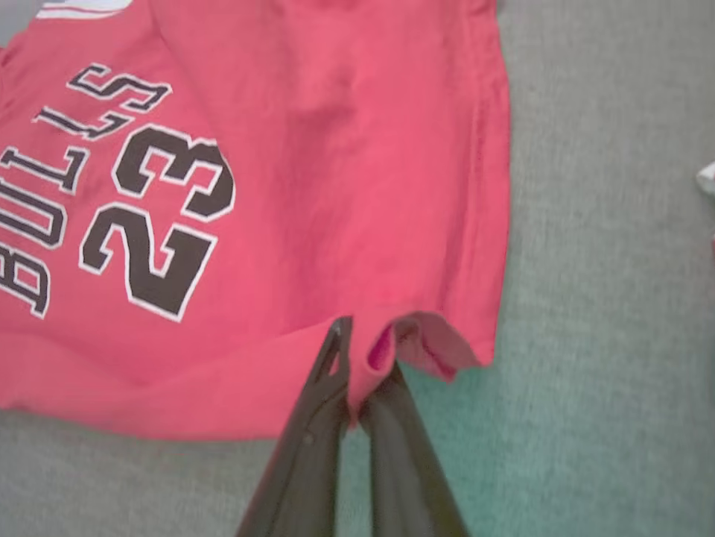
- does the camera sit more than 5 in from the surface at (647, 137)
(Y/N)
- Y
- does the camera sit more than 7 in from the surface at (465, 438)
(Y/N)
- N
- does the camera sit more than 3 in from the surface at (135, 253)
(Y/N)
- Y
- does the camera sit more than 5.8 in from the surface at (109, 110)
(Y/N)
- Y
